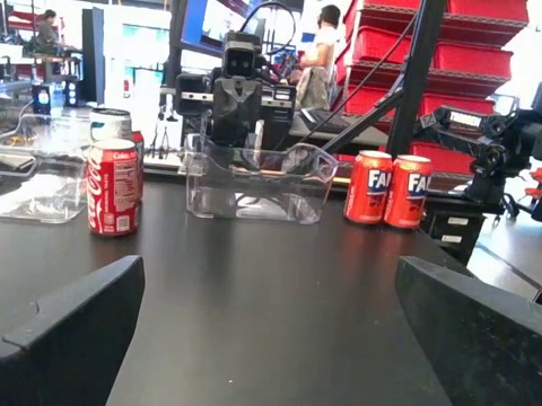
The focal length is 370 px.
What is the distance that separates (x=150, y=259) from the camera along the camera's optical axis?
44.6cm

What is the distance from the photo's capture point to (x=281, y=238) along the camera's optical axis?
0.56 m

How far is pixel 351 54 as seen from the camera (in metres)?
2.51

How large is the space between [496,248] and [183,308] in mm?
3370

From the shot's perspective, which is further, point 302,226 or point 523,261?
point 523,261

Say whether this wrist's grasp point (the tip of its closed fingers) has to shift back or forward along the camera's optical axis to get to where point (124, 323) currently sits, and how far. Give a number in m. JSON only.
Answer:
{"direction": "back", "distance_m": 0.022}

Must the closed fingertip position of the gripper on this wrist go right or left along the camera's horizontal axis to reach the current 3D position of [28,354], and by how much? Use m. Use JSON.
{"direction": "left", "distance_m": 0.040}

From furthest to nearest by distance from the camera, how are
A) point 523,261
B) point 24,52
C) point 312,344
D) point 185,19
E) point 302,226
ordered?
point 24,52, point 523,261, point 185,19, point 302,226, point 312,344

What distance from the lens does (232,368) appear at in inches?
12.02

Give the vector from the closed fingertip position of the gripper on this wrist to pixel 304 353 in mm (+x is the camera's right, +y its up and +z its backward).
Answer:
(28, -117, -225)

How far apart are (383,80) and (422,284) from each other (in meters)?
2.64

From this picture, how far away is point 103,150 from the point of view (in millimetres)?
444

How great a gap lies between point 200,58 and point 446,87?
197.5cm

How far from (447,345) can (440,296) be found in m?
0.01

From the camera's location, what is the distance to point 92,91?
4338 millimetres

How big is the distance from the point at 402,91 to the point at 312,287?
0.49 metres

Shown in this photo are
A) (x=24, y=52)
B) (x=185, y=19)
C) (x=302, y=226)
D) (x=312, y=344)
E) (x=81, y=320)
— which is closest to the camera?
(x=81, y=320)

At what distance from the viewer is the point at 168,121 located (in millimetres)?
1273

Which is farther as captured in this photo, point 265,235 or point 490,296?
point 265,235

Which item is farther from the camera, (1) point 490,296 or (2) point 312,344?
(2) point 312,344

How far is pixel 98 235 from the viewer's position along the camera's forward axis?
482mm

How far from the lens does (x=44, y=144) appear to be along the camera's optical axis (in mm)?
596

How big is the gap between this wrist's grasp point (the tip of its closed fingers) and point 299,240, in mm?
450

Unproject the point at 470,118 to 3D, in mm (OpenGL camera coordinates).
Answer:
(442, 187, -847)

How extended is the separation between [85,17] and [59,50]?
491 millimetres

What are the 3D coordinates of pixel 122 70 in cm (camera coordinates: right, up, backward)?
(-183.3, 163.5, -438.5)

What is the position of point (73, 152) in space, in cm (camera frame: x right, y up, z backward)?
(-28.2, 7.2, -50.3)
